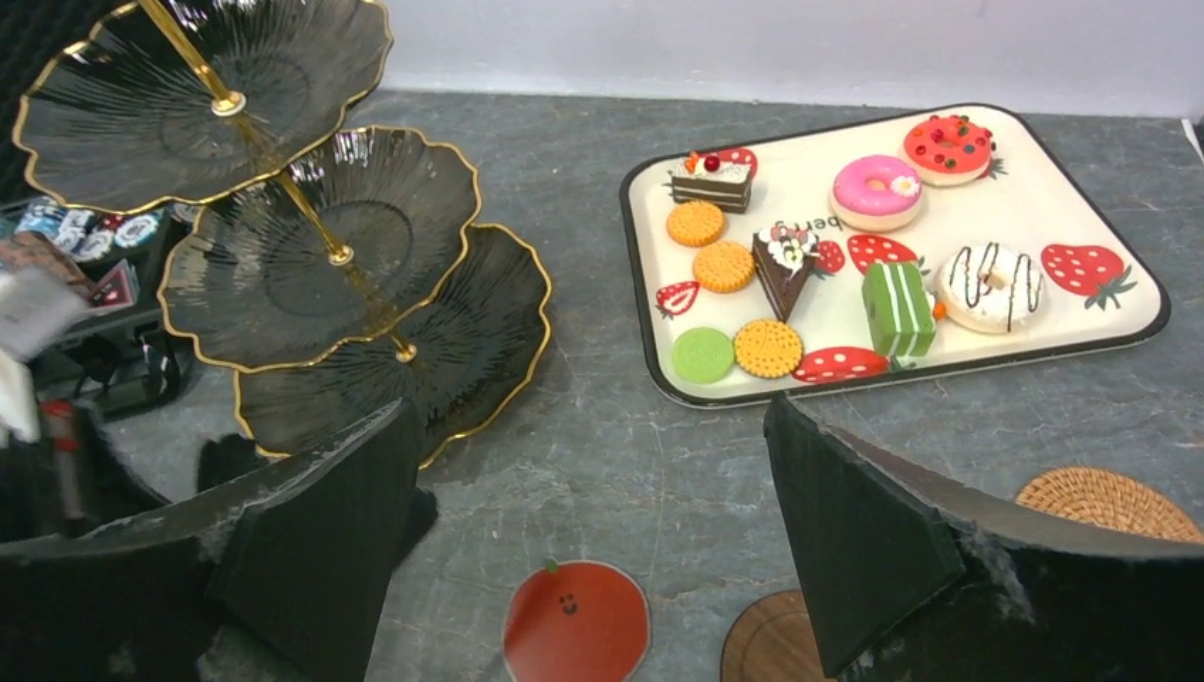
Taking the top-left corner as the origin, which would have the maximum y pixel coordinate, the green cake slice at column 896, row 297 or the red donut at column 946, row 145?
the green cake slice
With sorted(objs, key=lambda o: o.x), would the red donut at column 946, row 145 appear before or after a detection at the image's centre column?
after
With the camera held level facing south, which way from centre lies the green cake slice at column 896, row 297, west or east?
west
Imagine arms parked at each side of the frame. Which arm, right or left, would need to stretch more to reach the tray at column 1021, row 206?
left
